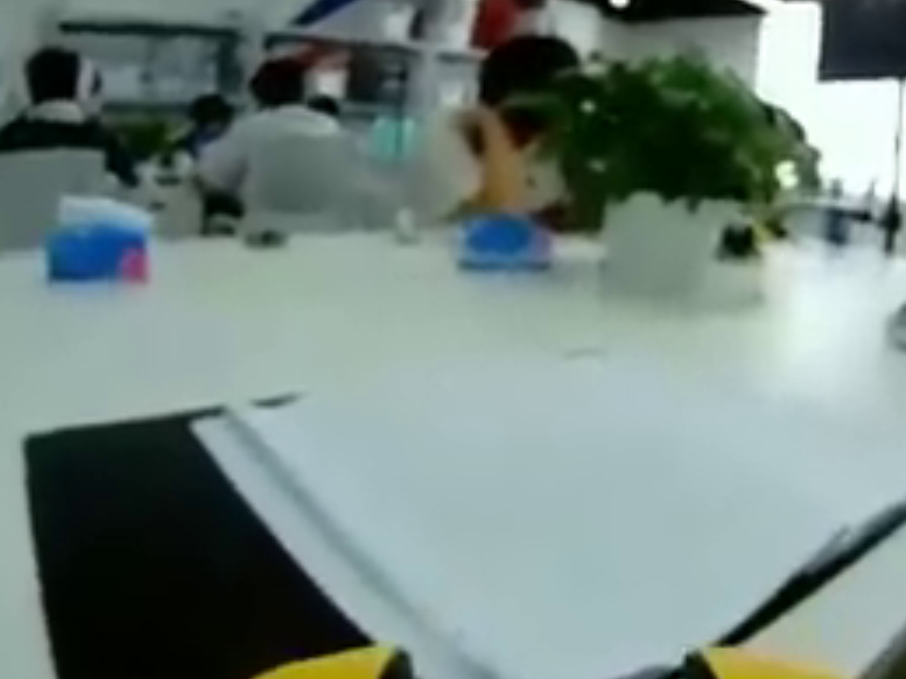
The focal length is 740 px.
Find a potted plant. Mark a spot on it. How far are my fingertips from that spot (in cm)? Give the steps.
Where the fingertips would meet: at (519, 632), depth ≈ 12.4 cm
Potted plant: at (666, 148), depth ≈ 84.8 cm
Ahead = object depth - fingertip depth = 84.8 - 12.4 = 72.4 cm
Right of the fingertips ≈ 16.0 cm
Down from the fingertips ≈ -28.5 cm
Distance = sqrt(ahead^2 + right^2 + down^2) = sqrt(72.4^2 + 16.0^2 + (-28.5)^2) = 79.4 cm
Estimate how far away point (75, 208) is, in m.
0.758
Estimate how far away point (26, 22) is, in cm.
374.1
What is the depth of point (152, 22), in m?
4.340
